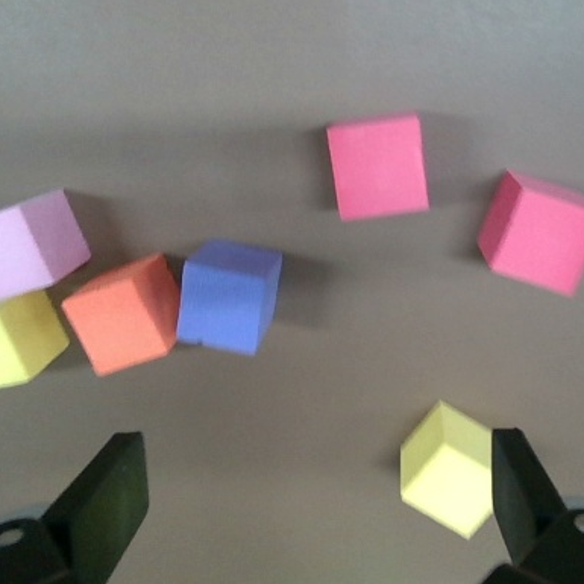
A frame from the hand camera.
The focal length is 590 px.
(1) Is the purple block at (18, 249) neither right of the centre nor in the exact middle of the photo?
[A] yes
[B] no
Solution: [A]
(2) From the camera's spot, on which side of the orange block at (123, 313) should I tell someone to look for the pink block at (542, 231), right or left?
[A] right
[B] left
Solution: [A]
(3) If this photo were mirrored top-to-bottom, would the purple block at (18, 249) appear on the left or right of the orange block at (123, 313)?
[A] left
[B] right
Solution: [A]
(4) To centre the pink block at (542, 231) in the photo, should the camera be panned right or left?
[A] right
[B] left
Solution: [A]
